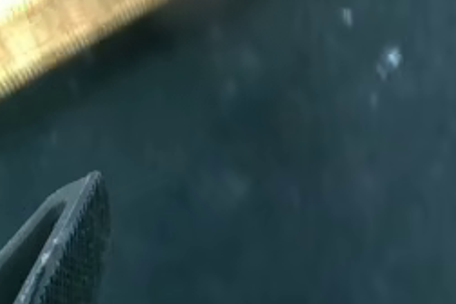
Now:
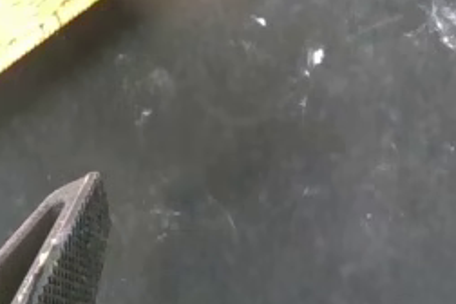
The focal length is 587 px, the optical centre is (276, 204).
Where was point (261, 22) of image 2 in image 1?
[346, 19]
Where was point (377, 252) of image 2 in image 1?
[420, 246]
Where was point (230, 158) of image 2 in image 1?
[302, 141]
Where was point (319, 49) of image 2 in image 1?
[395, 53]
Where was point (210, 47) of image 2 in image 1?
[297, 36]
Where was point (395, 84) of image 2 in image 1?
out of view
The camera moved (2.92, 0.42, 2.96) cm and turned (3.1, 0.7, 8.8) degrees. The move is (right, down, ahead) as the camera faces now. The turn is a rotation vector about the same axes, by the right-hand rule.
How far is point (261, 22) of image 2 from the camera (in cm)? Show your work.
Same point in image 1: (346, 19)
Lens distortion: small
With the camera's turn undone = (346, 19) rotated by (-3.1, -0.7, -8.8) degrees = (312, 46)
Shift in x = 312 - 261 = 51 px
Pixels from centre = 312 - 276 = 36 px
Depth = (focal length × move right - pixels from centre × move ahead) / shift = (587 × 2.92 - 36 × 2.96) / 51 = (1714.04 - 106.56) / 51 = 1607.48 / 51 = 31.5 cm
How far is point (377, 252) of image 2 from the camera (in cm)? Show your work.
Same point in image 1: (420, 246)
Lens distortion: small
With the camera's turn undone = (420, 246) rotated by (-3.1, -0.7, -8.8) degrees = (420, 256)
Shift in x = 420 - 377 = 43 px
Pixels from centre = 420 - 276 = 144 px
Depth = (focal length × move right - pixels from centre × move ahead) / shift = (587 × 2.92 - 144 × 2.96) / 43 = (1714.04 - 426.24) / 43 = 1287.8 / 43 = 29.9 cm
